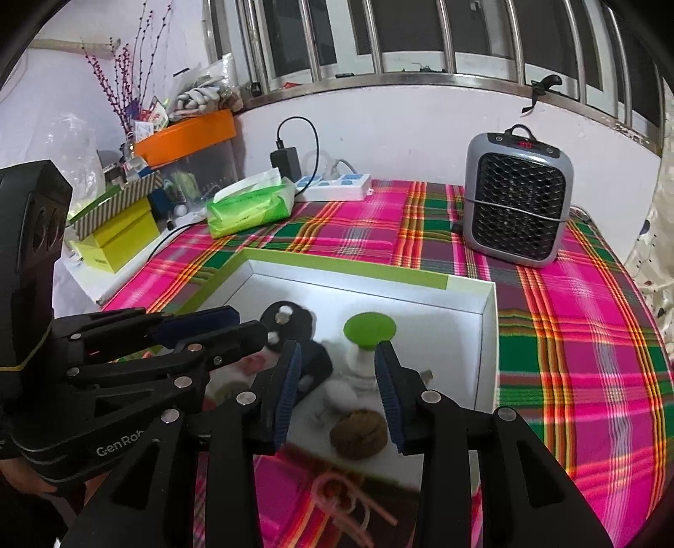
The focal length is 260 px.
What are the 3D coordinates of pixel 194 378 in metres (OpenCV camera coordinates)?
(-0.054, 0.037, 0.084)

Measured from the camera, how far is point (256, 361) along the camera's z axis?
17.3 centimetres

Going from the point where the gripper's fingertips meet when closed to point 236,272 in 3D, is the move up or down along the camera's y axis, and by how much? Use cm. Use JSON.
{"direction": "up", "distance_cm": 4.8}

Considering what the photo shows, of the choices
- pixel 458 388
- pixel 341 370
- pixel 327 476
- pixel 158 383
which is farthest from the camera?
pixel 341 370

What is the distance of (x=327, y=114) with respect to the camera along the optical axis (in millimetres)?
463

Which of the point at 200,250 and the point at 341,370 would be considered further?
the point at 200,250

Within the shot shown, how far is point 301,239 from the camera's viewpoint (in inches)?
12.90

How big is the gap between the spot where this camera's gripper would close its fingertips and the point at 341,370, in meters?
0.05

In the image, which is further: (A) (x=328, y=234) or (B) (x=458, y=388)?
(A) (x=328, y=234)

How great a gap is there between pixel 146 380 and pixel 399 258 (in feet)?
0.81

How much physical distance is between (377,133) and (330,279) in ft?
1.23

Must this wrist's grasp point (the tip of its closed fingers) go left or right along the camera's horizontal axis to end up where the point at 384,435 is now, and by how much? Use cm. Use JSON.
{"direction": "right", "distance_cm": 2.5}

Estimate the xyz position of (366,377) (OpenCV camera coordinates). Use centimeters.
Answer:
(2.1, 6.2, 16.3)

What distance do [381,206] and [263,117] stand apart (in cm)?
39.7

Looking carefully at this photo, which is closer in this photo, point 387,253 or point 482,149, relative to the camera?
point 482,149

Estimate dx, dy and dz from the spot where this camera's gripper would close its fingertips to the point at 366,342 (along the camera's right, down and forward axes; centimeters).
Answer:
(1.8, -0.1, 2.3)

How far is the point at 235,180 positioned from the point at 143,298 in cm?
43.5

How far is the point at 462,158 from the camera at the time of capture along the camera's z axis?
1.349 ft

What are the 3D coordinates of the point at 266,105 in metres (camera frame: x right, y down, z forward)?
(-0.164, -0.420, 0.495)

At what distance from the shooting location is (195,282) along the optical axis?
292 mm

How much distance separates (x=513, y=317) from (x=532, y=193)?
0.12m

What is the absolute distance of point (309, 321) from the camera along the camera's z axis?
20.2cm

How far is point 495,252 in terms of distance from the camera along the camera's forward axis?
0.771ft

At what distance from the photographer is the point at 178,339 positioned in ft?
0.43

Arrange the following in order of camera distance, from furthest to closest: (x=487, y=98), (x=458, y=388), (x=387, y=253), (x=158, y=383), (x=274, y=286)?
(x=487, y=98) → (x=387, y=253) → (x=274, y=286) → (x=458, y=388) → (x=158, y=383)

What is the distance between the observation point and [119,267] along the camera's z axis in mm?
377

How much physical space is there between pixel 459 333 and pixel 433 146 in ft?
1.30
